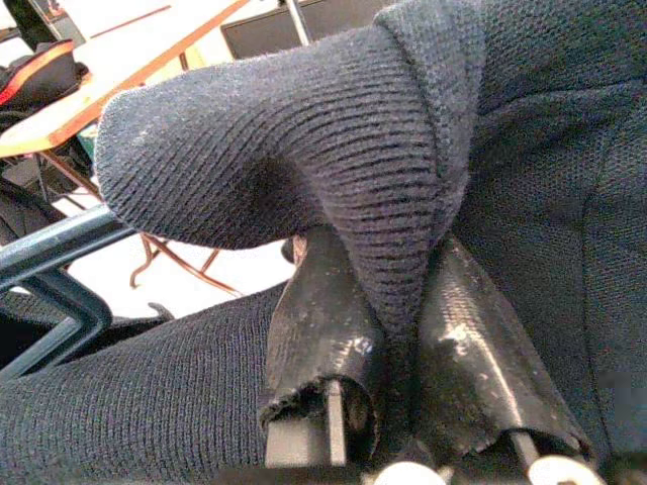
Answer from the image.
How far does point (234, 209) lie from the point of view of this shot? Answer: About 7.1 centimeters.
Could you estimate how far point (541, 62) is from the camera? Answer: Roughly 7.5 centimeters.
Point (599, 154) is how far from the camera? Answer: Maybe 8.1 centimeters.
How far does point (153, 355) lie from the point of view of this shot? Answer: It's roughly 10.5 centimeters from the lens.
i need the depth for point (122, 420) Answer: It's about 8.9 centimeters away.
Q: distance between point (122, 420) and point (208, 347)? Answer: About 2.4 centimeters.
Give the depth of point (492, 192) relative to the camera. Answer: The camera is 9.2 centimeters from point (492, 192).
